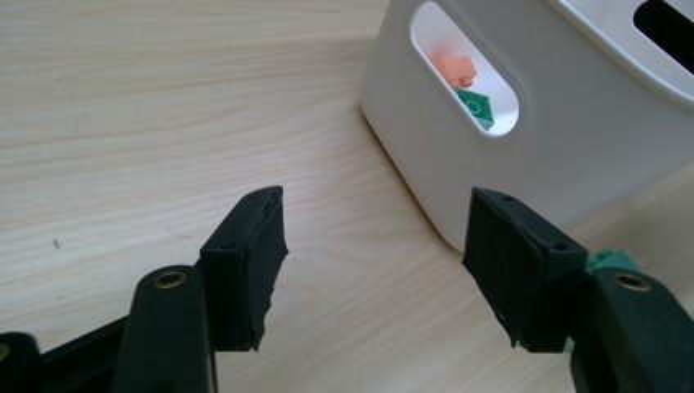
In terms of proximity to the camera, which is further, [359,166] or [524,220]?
[359,166]

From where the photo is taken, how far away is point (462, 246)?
8.66 inches

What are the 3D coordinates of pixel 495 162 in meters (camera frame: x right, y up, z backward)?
(0.074, 0.016, -0.174)

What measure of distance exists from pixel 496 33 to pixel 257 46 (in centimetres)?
20.5

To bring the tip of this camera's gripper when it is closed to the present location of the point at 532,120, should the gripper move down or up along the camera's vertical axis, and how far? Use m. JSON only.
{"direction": "up", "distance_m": 0.039}

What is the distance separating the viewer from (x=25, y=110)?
20.9cm

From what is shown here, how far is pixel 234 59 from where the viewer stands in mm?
279

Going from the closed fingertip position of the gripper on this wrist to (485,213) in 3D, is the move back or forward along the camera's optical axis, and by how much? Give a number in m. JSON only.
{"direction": "back", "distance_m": 0.021}

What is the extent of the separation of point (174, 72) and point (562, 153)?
0.25 metres

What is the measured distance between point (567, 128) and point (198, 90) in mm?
229

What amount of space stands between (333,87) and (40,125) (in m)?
0.20

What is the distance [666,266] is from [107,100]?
1.452 ft

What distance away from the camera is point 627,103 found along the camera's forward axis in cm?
12.1

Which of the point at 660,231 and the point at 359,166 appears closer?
the point at 359,166

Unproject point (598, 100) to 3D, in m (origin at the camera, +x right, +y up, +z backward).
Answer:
(0.092, 0.034, -0.127)

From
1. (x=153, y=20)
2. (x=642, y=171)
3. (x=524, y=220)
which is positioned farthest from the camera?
(x=153, y=20)

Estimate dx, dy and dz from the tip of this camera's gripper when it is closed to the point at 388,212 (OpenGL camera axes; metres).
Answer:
(0.019, -0.004, -0.128)

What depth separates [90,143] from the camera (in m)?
0.21

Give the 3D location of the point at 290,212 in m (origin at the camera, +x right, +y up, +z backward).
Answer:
(-0.034, -0.010, -0.221)

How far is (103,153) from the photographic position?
0.684 feet

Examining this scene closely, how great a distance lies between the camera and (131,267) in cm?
17.9

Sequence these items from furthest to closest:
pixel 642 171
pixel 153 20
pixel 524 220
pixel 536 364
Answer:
1. pixel 153 20
2. pixel 536 364
3. pixel 642 171
4. pixel 524 220

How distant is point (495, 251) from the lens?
3.43 inches

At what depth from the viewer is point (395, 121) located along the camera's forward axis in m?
0.24

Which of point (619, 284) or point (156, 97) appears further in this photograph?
point (156, 97)

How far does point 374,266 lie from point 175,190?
0.413 ft

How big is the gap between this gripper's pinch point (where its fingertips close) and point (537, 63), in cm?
9.4
